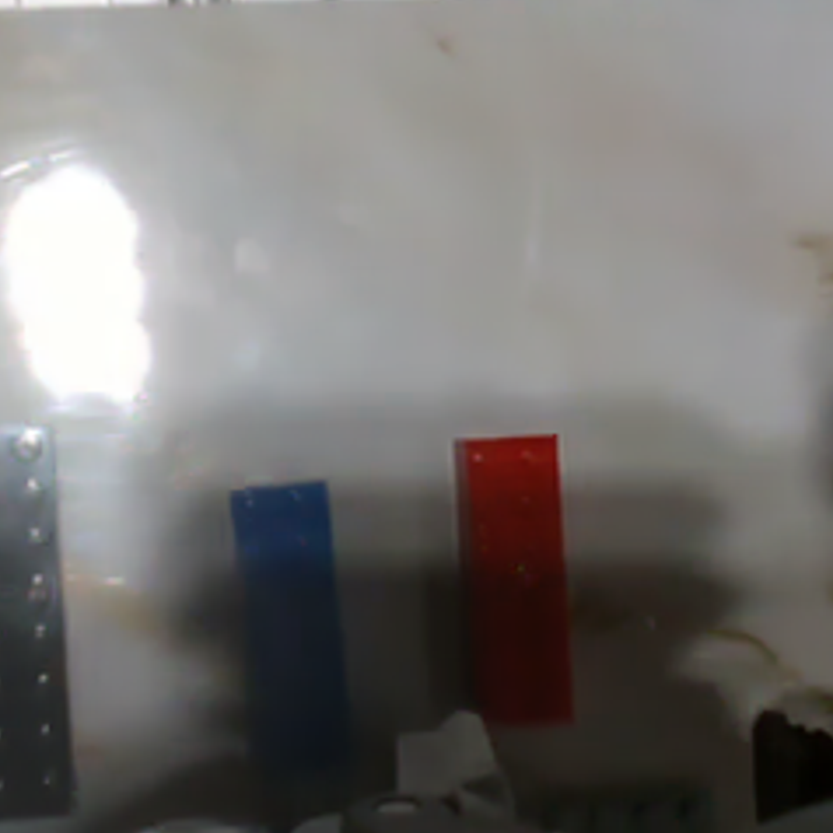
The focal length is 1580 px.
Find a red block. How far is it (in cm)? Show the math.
Location: (512, 467)
Endpoints: (506, 438), (525, 721)
Size in pixels = √((525 − 506)² + (721 − 438)²) = 284 px
Physical size ≈ 4.8 cm
Depth = focal length × physical size ÷ size in pixels = 1580 × 4.8 ÷ 284 = 26.7 cm
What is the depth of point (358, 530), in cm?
26.9
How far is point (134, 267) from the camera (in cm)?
26.5
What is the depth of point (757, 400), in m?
0.28
